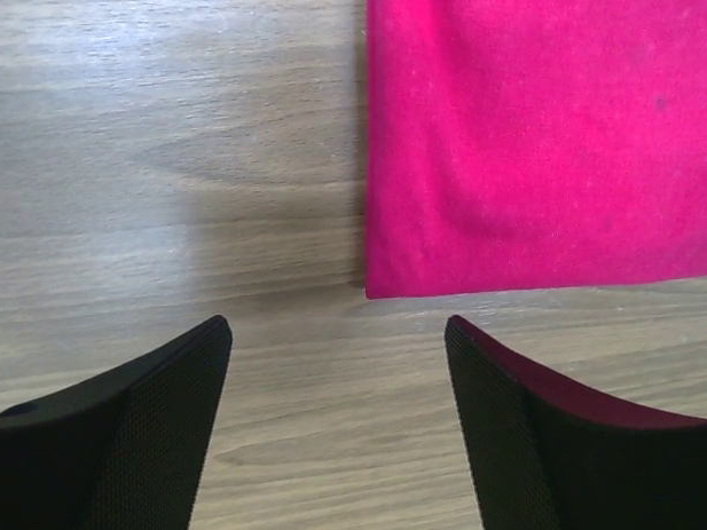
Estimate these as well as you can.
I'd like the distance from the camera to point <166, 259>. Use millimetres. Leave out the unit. 167
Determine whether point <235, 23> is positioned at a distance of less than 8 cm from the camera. no
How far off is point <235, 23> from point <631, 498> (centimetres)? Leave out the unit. 15.5
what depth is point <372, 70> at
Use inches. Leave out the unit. 6.0
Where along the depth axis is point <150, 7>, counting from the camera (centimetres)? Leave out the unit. 13.7
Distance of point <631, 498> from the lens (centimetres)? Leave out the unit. 5.5
